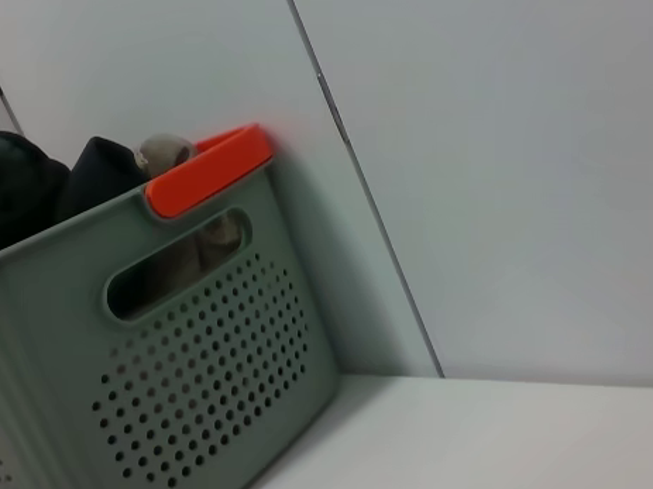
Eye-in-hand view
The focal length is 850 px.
how far away is the spot at pixel x=440, y=255 from the storage box at x=145, y=376
A rough figure will do. Say it as you would aloud.
=> eighteen centimetres
Where along the depth axis is the storage box at x=145, y=376, counting from the camera? A rough figure will do. Say it as you would aloud.
=> forty-seven centimetres
Could you tell me how far apart the spot at pixel x=361, y=47 and the spot at pixel x=254, y=450 really are? A rough figure will do. Say it as you would aloud.
=> twenty-five centimetres
depth of the spot at pixel x=220, y=340
A rough figure will do. Say it as you would aloud.
=> fifty-one centimetres
Say which is nearer to the lens: the spot at pixel x=495, y=247 or the spot at pixel x=604, y=33.
=> the spot at pixel x=604, y=33
Tell me how far into the scene the spot at pixel x=440, y=255 sits, measured from the camera. A rough figure will do. Say it as you would aloud.
=> fifty-one centimetres
